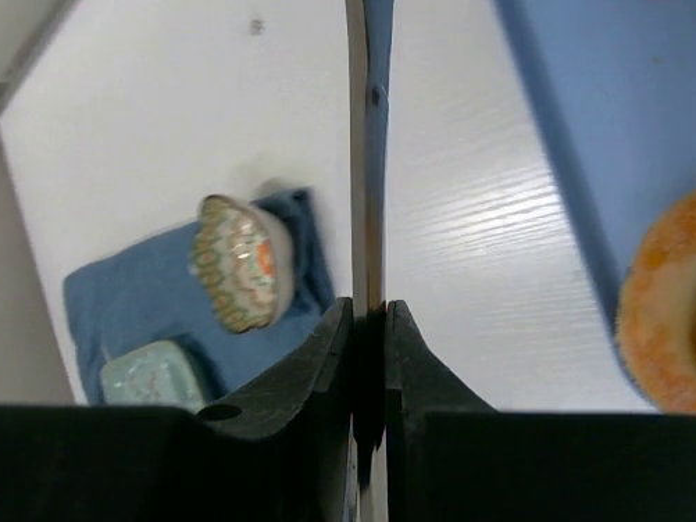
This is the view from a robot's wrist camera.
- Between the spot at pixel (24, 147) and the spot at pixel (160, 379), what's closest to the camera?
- The spot at pixel (160, 379)
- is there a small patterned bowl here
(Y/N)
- Y
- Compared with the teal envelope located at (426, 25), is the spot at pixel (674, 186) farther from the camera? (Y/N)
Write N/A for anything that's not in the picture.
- N/A
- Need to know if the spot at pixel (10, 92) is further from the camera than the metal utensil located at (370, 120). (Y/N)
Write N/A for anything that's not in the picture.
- Y
